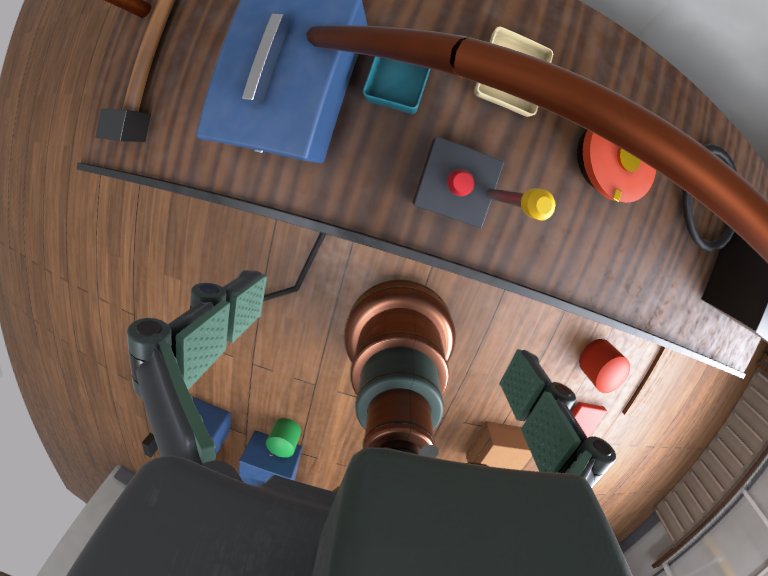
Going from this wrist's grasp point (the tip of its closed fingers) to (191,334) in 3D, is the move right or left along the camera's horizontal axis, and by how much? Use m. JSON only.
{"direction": "left", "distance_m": 0.068}

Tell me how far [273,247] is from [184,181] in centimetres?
94.4

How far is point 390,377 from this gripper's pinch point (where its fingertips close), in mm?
866

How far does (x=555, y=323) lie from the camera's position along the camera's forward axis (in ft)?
5.325

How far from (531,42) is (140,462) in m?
3.866

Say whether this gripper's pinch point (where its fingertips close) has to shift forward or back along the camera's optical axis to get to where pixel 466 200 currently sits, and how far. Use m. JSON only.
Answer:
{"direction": "forward", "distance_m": 0.387}

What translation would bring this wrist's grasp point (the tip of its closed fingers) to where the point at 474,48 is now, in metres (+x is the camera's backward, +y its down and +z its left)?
(-0.045, -0.220, -0.071)

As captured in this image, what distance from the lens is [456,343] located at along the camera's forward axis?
1.682m

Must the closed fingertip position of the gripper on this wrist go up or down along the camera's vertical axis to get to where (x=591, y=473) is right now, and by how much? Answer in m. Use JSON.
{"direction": "down", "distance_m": 0.044}

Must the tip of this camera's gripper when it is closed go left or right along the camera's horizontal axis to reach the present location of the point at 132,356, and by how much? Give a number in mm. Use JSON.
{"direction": "left", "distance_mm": 84}

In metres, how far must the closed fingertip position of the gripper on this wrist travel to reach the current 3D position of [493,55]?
0.229

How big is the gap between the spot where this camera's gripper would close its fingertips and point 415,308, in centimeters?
125.1

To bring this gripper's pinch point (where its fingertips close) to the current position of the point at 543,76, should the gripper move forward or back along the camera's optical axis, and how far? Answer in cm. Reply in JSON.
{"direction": "forward", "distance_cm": 2.3}

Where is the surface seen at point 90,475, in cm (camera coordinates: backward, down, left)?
(-262.1, 246.4, 385.8)

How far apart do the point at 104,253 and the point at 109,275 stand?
5.91 inches

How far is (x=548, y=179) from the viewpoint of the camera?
0.590 meters

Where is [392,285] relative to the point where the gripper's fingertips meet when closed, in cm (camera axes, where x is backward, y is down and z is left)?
(-131.6, -3.5, -3.5)

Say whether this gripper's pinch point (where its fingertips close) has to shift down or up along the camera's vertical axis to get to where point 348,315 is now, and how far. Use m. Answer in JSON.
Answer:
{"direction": "down", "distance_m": 0.114}

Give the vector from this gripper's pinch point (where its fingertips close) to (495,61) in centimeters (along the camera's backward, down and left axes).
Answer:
(-3.8, -20.3, -8.5)

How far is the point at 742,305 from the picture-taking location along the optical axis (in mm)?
491
